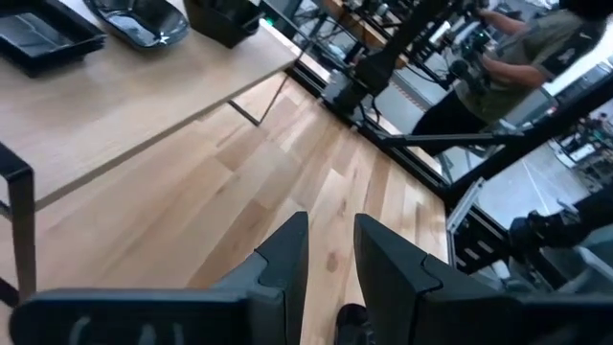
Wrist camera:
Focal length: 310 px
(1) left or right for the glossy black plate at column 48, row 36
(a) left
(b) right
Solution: (a) left
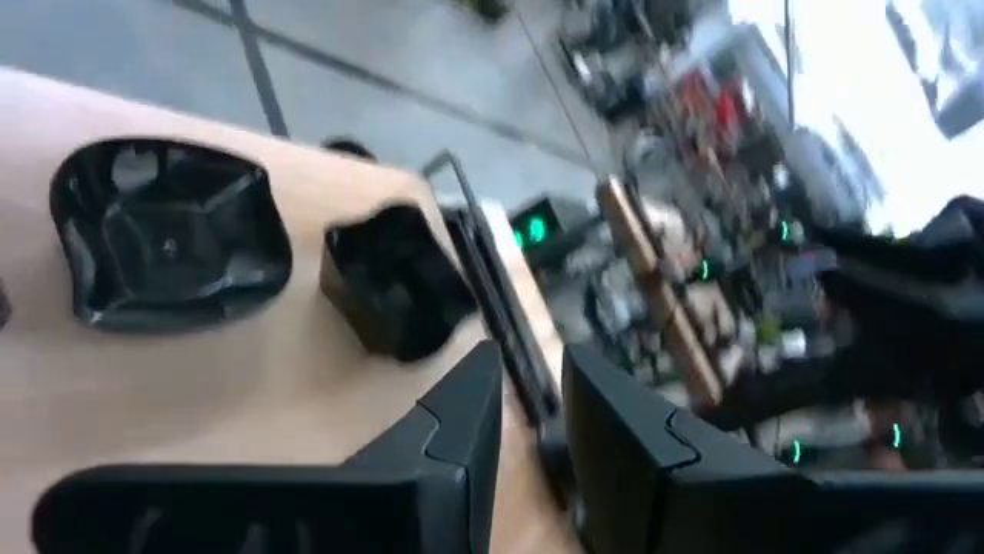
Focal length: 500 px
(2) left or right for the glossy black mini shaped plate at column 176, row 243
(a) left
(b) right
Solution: (a) left
